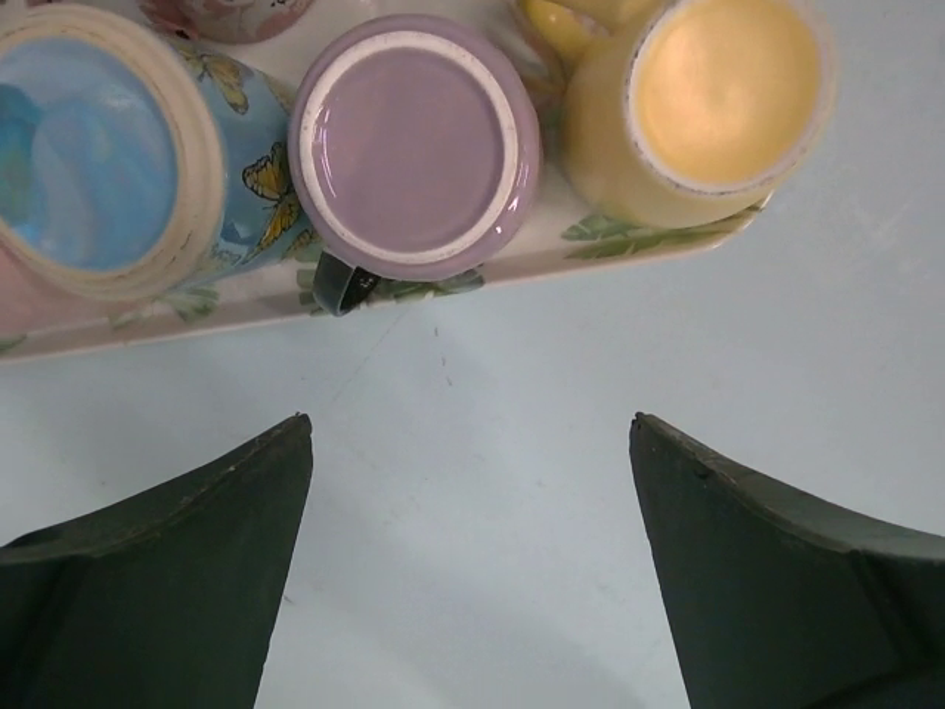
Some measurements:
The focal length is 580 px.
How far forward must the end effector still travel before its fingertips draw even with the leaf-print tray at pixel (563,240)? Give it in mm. 132 millimeters.
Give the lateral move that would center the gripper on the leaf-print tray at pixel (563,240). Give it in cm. Right by 4.2 centimeters.
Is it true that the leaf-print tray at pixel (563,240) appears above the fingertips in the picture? Yes.
